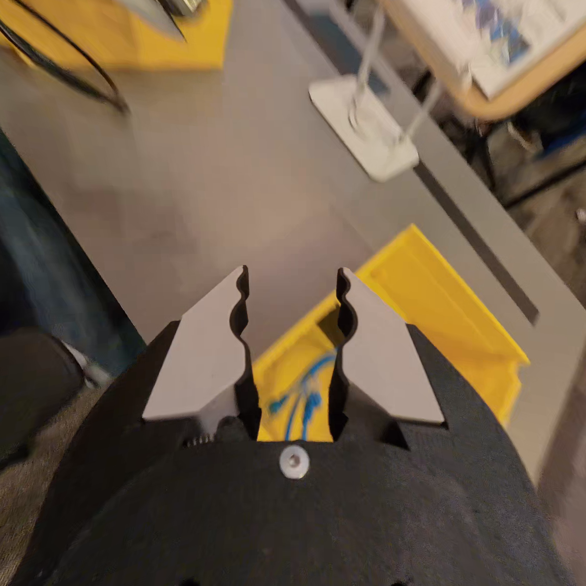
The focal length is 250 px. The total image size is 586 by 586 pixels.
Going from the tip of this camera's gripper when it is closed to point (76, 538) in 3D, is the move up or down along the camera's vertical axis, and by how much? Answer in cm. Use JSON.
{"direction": "down", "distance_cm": 5.7}

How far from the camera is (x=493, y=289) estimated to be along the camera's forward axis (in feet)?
1.58

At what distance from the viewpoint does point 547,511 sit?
1175 millimetres

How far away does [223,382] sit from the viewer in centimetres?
6.9

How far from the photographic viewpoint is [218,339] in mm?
83

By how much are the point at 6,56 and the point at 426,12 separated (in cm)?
54.3

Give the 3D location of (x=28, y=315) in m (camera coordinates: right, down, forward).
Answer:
(-0.273, 0.023, 0.254)

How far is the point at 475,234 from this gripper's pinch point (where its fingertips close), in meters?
0.54

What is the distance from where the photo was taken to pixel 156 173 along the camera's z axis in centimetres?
33.0

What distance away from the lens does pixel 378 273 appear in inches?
14.92

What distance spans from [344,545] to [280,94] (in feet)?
1.90

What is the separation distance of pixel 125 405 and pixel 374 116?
632 mm

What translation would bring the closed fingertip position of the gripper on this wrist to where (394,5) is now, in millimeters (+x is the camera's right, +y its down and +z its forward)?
(139, -381, 187)

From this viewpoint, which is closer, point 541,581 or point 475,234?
point 541,581

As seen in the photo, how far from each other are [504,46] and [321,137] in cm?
26.0

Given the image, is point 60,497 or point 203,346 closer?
point 60,497

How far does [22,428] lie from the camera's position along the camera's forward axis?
17.1 cm

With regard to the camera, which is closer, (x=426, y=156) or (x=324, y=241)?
(x=324, y=241)

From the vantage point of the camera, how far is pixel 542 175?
89.20 inches

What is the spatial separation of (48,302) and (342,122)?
0.54 metres

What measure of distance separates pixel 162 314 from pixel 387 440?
0.28 metres

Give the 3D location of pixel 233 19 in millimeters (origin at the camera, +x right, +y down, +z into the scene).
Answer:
(-115, -525, 471)

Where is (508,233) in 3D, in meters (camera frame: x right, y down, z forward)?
(0.489, -0.136, 0.558)

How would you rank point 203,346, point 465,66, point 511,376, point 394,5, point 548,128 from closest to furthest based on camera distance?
1. point 203,346
2. point 511,376
3. point 465,66
4. point 394,5
5. point 548,128

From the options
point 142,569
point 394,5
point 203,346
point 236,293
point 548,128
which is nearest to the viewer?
point 142,569

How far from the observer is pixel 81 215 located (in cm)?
28.5

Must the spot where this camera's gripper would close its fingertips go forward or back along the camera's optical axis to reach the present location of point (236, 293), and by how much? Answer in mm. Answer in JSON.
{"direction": "back", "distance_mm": 46}
